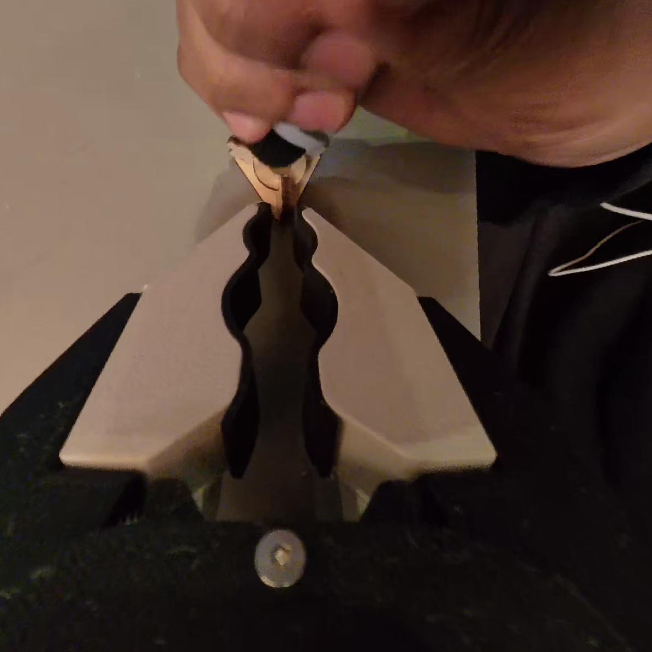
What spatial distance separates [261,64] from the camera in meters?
0.070

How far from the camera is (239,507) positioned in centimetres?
14.1

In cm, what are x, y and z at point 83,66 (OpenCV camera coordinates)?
(-8.7, -9.4, 13.7)

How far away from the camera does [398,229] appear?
0.512 ft

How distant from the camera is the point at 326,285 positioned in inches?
3.98

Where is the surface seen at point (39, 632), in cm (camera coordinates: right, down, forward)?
(-2.9, 3.0, 4.8)

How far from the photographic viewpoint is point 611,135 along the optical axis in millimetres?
79

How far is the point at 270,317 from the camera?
0.479 feet

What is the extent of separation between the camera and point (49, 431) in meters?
0.068

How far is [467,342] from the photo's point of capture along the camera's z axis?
8.9cm

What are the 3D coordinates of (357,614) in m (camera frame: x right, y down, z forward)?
(0.003, 0.029, 0.052)

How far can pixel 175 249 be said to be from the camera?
14.1 centimetres
